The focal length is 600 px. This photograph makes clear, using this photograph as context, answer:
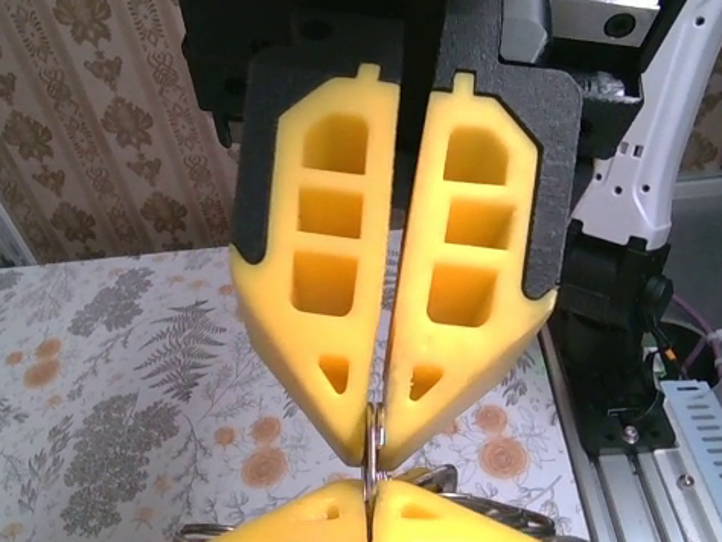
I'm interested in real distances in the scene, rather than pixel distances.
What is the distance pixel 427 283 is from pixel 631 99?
0.07m

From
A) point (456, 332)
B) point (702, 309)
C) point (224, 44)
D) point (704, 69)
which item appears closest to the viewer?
point (456, 332)

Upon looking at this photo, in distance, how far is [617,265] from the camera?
0.43 metres

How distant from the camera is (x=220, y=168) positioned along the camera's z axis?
79.6 cm

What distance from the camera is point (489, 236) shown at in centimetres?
10.7

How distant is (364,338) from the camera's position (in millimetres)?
97

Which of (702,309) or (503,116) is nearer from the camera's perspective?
(503,116)

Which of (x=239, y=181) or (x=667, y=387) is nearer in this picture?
(x=239, y=181)

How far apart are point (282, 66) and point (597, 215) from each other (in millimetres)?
382

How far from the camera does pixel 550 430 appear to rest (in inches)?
19.52

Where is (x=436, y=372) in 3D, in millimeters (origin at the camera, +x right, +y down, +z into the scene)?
(12, 17, 97)

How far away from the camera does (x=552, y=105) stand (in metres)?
0.11

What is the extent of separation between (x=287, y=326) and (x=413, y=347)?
0.069ft

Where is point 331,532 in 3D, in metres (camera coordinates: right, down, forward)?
(-0.004, 0.033, 0.073)

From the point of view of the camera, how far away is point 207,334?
0.66 m

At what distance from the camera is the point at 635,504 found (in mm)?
435

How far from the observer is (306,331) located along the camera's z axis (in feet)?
0.32

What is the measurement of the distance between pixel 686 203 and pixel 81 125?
0.77 metres

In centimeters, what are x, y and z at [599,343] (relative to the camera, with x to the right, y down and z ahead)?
(19.5, 6.0, 48.4)

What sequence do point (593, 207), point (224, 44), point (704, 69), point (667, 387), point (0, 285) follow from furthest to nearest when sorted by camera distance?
point (0, 285), point (667, 387), point (593, 207), point (704, 69), point (224, 44)

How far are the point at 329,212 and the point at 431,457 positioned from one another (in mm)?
426

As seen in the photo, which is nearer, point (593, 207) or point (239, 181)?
point (239, 181)
